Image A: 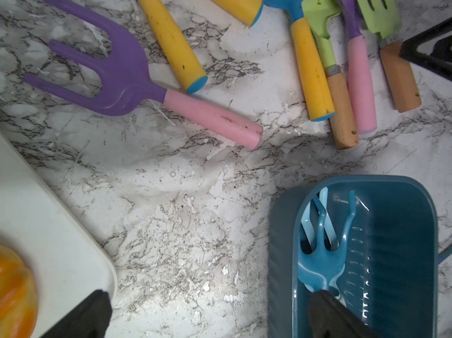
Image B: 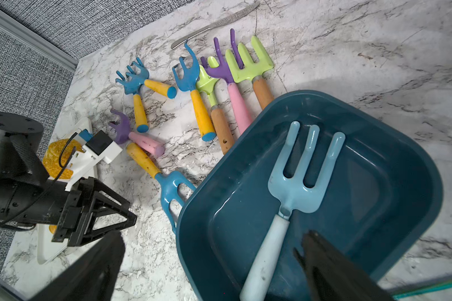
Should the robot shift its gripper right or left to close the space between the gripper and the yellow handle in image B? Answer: left
